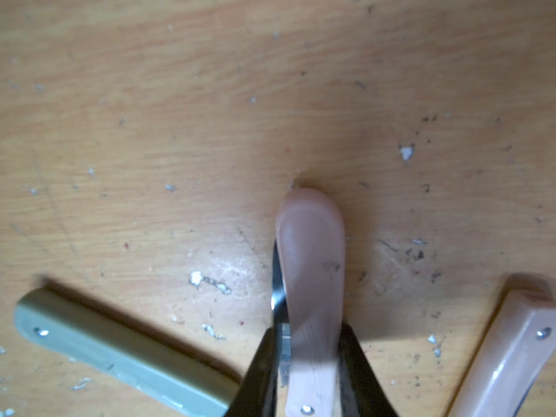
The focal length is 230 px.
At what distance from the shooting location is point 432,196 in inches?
2.81

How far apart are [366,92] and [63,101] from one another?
0.09m

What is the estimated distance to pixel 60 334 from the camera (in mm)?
100

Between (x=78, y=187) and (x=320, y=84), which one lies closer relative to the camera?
(x=320, y=84)

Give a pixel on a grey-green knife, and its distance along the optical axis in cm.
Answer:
[125,349], 10.0 cm

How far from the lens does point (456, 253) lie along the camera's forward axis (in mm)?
76

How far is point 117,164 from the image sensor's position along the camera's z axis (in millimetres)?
83

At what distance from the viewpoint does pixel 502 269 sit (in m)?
0.08

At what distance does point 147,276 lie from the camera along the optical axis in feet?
0.32

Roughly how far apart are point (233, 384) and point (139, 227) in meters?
0.07

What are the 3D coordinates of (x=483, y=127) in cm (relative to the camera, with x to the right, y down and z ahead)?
(6.1, -2.2, 6.3)

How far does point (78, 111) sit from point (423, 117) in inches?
4.17

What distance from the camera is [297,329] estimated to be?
0.08 meters

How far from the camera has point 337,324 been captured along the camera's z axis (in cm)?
7.8

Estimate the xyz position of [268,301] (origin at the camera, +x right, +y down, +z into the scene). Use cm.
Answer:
(-0.3, 3.4, 9.3)

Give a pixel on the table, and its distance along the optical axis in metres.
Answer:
(144, 108), 0.076 metres

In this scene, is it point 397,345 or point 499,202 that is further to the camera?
point 397,345

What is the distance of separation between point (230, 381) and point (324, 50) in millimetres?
125
